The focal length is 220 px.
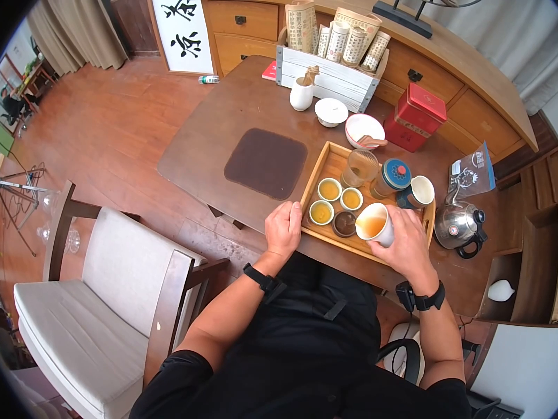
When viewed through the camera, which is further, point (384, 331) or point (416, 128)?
point (384, 331)

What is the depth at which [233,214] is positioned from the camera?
0.517 meters

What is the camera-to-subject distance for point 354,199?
0.510 metres

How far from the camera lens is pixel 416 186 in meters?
0.492

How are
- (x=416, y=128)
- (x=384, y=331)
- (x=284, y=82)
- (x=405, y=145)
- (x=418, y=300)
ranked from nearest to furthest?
(x=418, y=300) → (x=416, y=128) → (x=405, y=145) → (x=284, y=82) → (x=384, y=331)

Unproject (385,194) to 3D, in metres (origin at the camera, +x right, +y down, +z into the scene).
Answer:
(0.262, -0.037, 0.486)

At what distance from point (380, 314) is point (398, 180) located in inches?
37.17

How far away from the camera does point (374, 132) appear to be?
52.9 centimetres

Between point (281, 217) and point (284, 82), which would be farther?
point (284, 82)

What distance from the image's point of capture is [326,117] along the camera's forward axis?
0.525 m

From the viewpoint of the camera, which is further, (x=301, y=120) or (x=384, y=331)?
(x=384, y=331)

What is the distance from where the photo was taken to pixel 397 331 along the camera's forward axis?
2.973 feet

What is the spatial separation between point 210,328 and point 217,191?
32.9 centimetres

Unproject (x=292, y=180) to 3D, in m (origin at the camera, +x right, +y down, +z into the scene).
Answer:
(0.033, -0.072, 0.537)

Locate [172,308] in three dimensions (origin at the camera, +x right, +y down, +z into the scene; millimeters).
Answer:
(-284, 256, 473)

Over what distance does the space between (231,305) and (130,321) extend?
625 mm

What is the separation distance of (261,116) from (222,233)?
2.288 feet

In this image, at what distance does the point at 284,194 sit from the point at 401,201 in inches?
11.73

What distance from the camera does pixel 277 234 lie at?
439 millimetres

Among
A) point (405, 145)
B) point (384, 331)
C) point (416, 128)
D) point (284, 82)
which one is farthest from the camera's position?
point (384, 331)

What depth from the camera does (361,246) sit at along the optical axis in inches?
19.16

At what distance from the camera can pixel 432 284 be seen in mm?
300

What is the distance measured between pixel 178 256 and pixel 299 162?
0.404 meters
